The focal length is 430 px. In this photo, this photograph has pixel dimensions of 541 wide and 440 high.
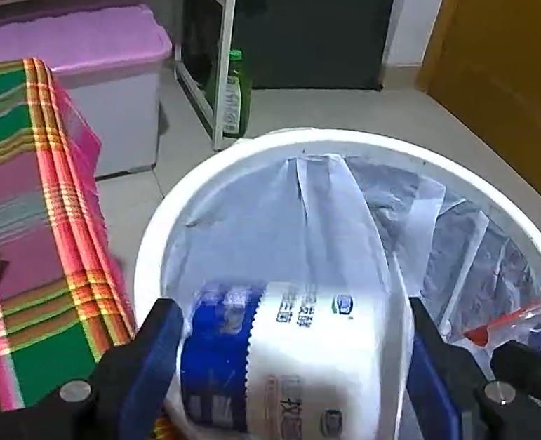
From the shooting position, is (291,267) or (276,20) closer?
(291,267)

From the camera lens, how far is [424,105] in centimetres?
145.4

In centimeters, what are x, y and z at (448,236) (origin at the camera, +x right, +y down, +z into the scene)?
(12.8, 1.3, 29.3)

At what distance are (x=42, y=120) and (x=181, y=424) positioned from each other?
231mm

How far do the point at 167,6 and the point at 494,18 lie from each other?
102.7cm

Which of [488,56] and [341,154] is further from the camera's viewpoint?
[488,56]

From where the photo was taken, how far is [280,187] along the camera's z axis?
0.284m

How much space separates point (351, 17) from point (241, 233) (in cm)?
120.1

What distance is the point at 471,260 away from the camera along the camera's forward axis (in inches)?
11.16

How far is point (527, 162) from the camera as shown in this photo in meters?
1.187

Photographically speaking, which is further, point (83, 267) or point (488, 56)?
point (488, 56)

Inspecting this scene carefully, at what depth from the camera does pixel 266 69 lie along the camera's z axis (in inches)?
50.80

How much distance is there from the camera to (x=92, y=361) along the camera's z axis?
0.160 meters

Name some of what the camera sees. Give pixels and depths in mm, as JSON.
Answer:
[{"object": "white lined trash bin", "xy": [178, 217], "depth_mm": 219}, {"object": "pink-lidded box", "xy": [59, 42], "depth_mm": 762}]

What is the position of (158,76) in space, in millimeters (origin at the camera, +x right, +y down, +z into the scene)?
(-226, -286, 815)

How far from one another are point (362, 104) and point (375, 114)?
0.062 metres

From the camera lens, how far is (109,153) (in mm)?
893

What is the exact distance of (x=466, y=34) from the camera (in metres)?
1.268
